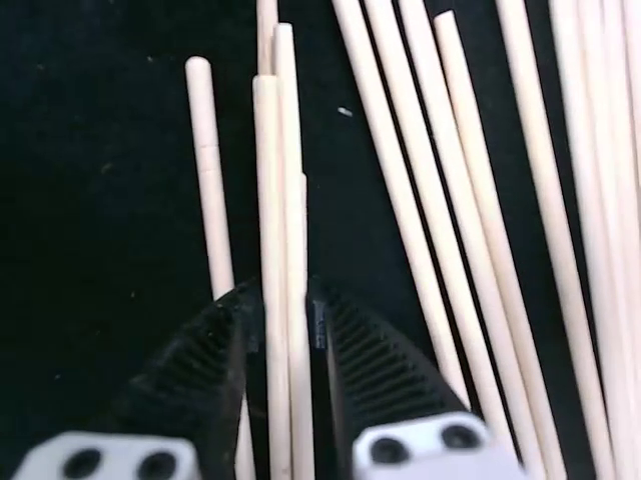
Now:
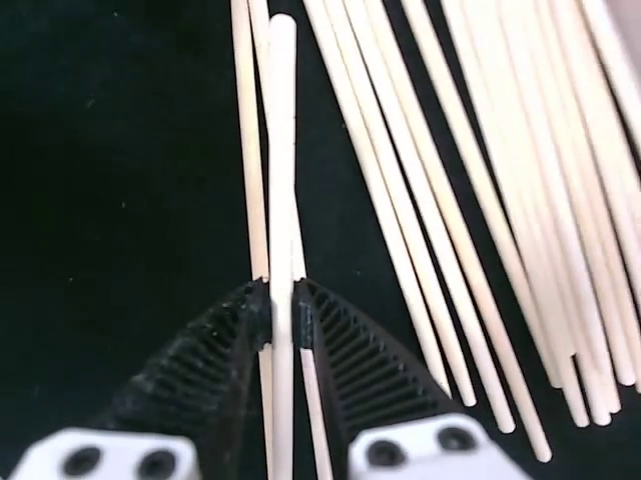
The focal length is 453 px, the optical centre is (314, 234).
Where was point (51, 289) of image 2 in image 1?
[32, 377]
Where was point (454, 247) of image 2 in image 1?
[529, 377]
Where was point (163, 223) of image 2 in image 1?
[182, 313]
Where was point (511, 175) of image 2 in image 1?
[611, 304]
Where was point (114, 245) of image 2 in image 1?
[117, 333]
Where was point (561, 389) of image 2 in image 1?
out of view
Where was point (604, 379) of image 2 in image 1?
out of view
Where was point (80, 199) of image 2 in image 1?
[81, 273]
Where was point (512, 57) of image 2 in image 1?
[637, 166]
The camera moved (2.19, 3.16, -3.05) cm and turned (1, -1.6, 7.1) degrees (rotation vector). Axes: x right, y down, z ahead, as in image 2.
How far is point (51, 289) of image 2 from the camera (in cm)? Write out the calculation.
Same point in image 1: (32, 377)
Lens distortion: small
Without the rotation = (32, 377) rotated by (-1, 1.6, -7.1) degrees = (67, 416)
Disparity in y = 416 - 289 = 127 px
Pixels from centre = 416 - 234 = 182 px
Depth = (focal length * move down - pixels from centre * move ahead) / disparity = (453 * 3.16 - 182 * (-3.05)) / 127 = (1431.48 - (-555.1)) / 127 = 1986.58 / 127 = 15.6 cm
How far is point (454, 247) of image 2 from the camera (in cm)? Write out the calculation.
Same point in image 1: (529, 377)
Lens distortion: small
Without the rotation = (529, 377) rotated by (-1, 1.6, -7.1) degrees = (563, 359)
Disparity in y = 359 - 247 = 112 px
Pixels from centre = 359 - 234 = 125 px
Depth = (focal length * move down - pixels from centre * move ahead) / disparity = (453 * 3.16 - 125 * (-3.05)) / 112 = (1431.48 - (-381.25)) / 112 = 1812.73 / 112 = 16.2 cm
